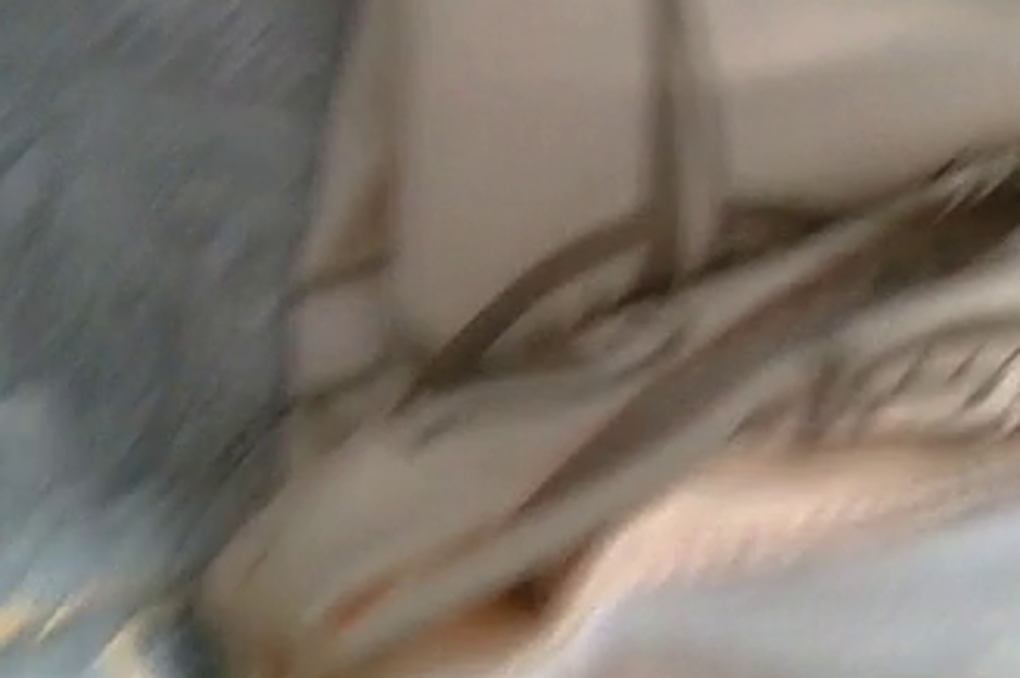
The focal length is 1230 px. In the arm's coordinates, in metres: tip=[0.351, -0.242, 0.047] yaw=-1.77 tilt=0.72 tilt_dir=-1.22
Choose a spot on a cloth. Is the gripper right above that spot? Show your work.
Cloth: at (663, 576)
Going straight down, the gripper lands at: (475, 574)
Offset right in the picture ~ 0.019 m
Offset up in the picture ~ -0.005 m
Picture right, in the arm's axes = (cos(yaw), sin(yaw)) = (cos(-1.77), sin(-1.77)) = (-0.198, -0.980)
Picture up, in the arm's axes = (-sin(yaw), cos(yaw)) = (0.980, -0.198)
Move = offset right * picture right + offset up * picture up = 0.019 * (-0.198, -0.980) + (-0.005) * (0.980, -0.198) = (-0.009, -0.018) m
Goal = tip + move = (0.351, -0.242) + (-0.009, -0.018) = (0.342, -0.260) m
Length of the move = sqrt((-0.009)**2 + (-0.018)**2) = 0.02012 m
Lined up (within 0.02 m)? 0.02012 >= 0.02, so no
